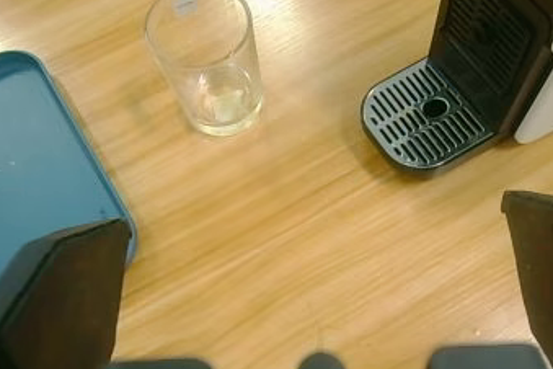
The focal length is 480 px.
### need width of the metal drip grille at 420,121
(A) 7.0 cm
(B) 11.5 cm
(A)

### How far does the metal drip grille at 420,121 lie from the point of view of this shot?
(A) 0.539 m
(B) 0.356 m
(B)

